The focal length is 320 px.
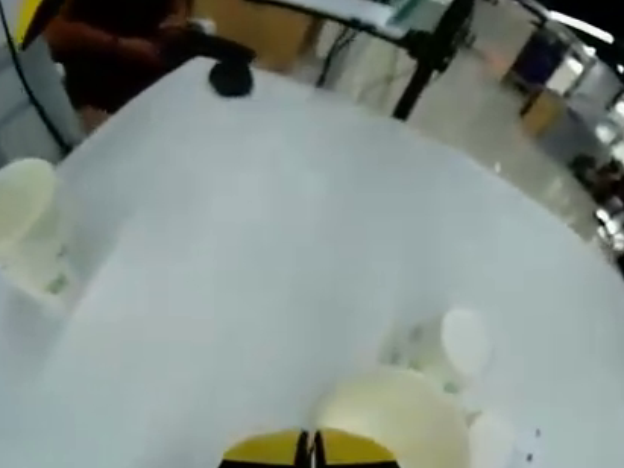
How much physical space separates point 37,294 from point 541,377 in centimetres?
51.0

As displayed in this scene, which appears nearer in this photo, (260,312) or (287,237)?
(260,312)

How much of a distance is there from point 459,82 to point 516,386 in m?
4.924

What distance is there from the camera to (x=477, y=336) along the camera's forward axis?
0.192m

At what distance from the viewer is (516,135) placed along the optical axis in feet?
11.763

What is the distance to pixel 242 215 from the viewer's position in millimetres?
303

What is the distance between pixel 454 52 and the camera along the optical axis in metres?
0.539

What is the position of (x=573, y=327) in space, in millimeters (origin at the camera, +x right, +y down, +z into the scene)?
(417, 125, 373)

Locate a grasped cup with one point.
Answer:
(397, 427)

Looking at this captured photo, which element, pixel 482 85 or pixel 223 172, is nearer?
pixel 223 172

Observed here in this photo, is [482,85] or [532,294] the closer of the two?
[532,294]

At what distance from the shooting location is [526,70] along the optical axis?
401.8 cm

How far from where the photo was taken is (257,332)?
0.771 feet

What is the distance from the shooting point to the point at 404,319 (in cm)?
28.3

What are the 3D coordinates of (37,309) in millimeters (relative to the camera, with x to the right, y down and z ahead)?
(-222, 49, 185)

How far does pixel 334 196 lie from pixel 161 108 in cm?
26.4

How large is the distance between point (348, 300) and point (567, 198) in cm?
418.3

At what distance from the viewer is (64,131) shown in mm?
288
